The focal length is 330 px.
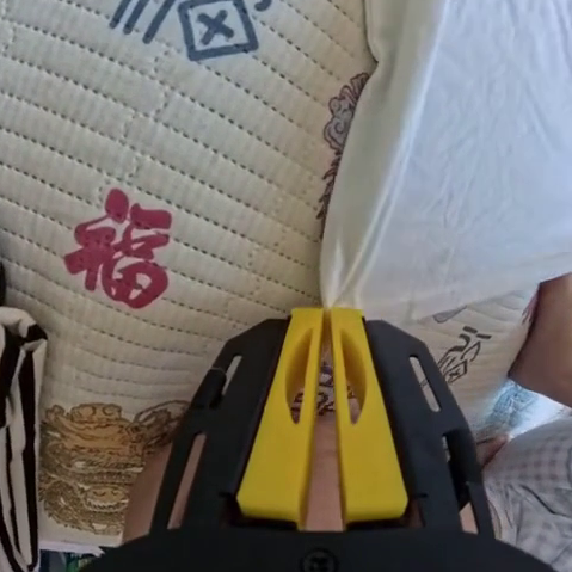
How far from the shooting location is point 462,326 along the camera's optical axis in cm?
23.5

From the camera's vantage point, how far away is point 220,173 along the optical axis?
0.126m

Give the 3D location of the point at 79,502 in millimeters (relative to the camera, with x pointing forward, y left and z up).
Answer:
(182, 152, -148)

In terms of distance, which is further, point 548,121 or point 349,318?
point 548,121

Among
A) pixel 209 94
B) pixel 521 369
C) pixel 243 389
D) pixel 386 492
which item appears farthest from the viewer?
pixel 521 369

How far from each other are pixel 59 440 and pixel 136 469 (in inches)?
2.09

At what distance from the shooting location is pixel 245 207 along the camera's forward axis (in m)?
0.136

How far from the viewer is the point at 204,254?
0.457 feet

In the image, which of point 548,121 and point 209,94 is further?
point 548,121

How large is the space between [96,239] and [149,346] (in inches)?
2.18

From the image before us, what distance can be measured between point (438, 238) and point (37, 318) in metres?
0.207

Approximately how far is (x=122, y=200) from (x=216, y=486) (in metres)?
0.104

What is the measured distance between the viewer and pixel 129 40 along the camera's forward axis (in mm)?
93

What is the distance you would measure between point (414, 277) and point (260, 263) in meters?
0.093

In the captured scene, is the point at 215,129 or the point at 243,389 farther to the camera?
the point at 215,129

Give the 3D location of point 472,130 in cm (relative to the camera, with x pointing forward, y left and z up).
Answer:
(15.0, -9.8, 8.5)

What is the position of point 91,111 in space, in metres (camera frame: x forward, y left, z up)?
(0.100, 0.071, 0.062)

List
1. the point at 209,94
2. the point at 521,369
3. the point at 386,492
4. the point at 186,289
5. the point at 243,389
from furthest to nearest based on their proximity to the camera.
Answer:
the point at 521,369 > the point at 186,289 > the point at 209,94 > the point at 243,389 > the point at 386,492

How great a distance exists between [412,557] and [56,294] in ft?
0.491

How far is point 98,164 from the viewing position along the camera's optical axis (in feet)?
0.360

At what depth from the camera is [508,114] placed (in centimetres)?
15.2

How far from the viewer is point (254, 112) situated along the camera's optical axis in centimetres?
11.9

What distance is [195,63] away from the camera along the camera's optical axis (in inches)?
4.09
